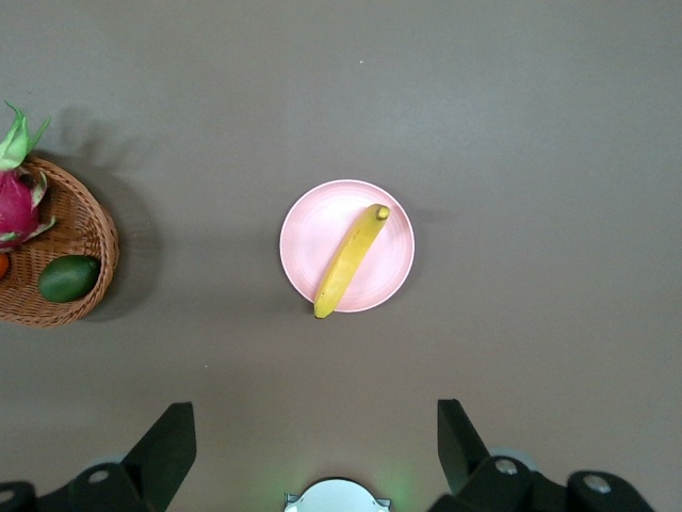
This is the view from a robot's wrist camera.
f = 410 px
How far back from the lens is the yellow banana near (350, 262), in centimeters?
58.0 centimeters
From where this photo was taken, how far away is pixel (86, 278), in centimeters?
58.9 centimeters
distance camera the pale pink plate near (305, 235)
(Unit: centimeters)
62.2 centimeters
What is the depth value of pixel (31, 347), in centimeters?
67.7 centimeters
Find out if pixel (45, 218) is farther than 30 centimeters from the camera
yes
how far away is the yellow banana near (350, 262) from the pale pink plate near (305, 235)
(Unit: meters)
0.089 meters
